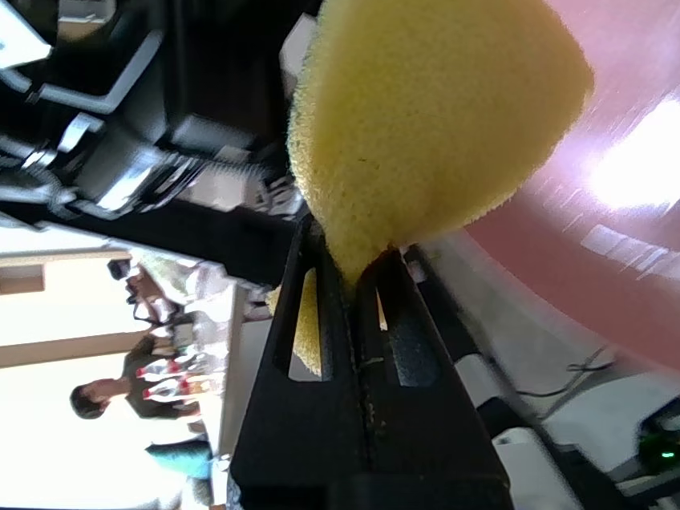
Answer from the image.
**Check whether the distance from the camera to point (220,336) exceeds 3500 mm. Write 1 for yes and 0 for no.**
0

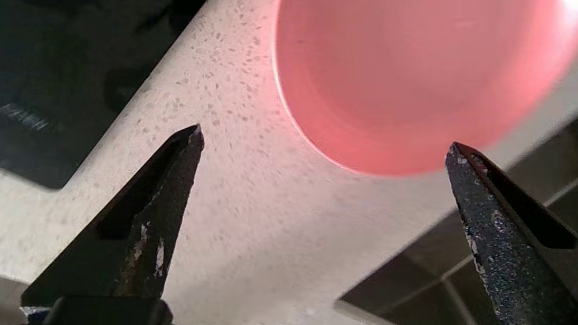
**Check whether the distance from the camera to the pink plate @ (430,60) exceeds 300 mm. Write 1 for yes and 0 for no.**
0

